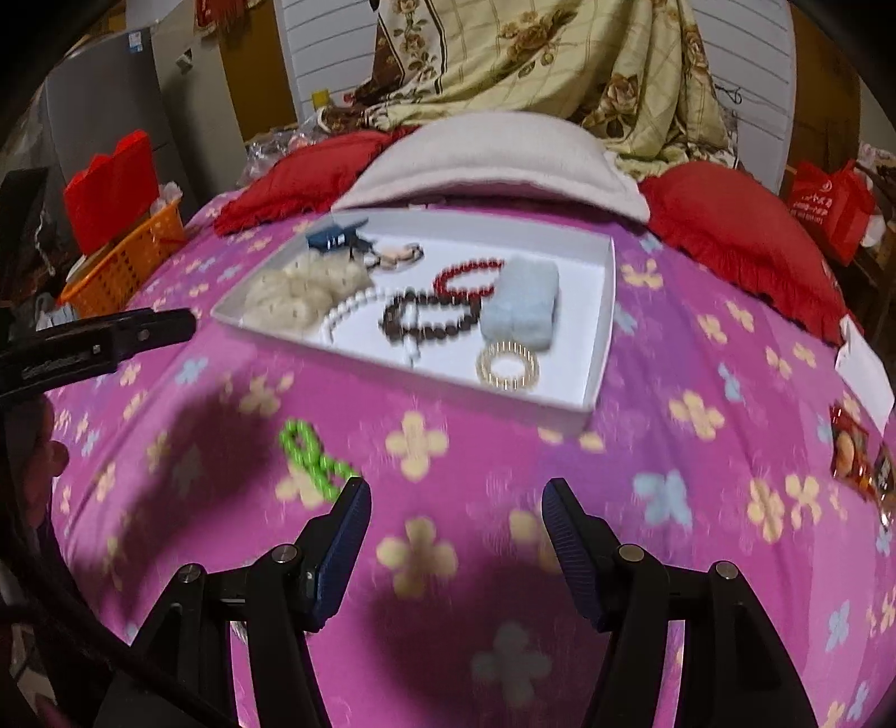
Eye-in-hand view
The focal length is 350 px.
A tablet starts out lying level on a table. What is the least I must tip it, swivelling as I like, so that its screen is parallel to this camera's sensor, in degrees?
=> 43
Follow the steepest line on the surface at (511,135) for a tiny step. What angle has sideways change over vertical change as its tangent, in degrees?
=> 72
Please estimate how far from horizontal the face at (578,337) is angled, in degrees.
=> 0
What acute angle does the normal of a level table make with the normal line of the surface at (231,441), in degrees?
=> 0
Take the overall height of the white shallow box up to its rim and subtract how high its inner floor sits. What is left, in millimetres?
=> 29
